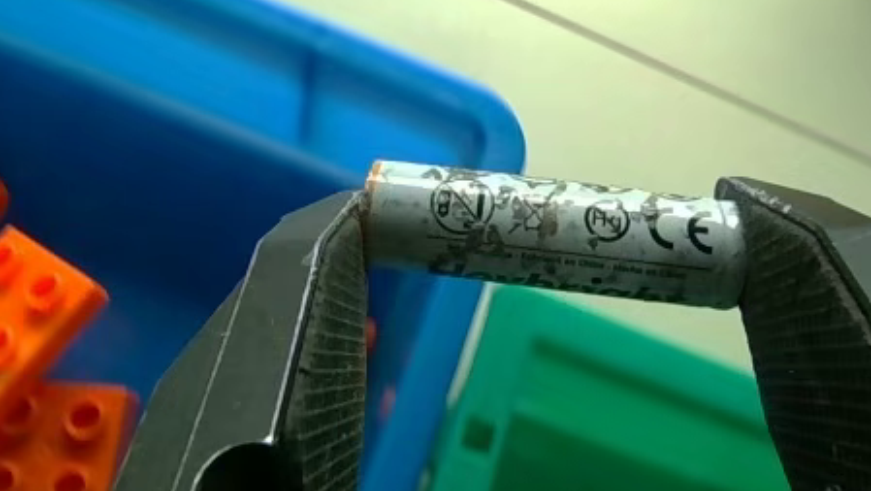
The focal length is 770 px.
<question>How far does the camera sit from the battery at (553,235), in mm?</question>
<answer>Its depth is about 95mm.</answer>
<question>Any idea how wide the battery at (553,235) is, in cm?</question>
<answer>Probably around 1.4cm.</answer>
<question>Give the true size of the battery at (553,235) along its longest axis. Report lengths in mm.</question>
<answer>I make the battery at (553,235) about 46mm.</answer>
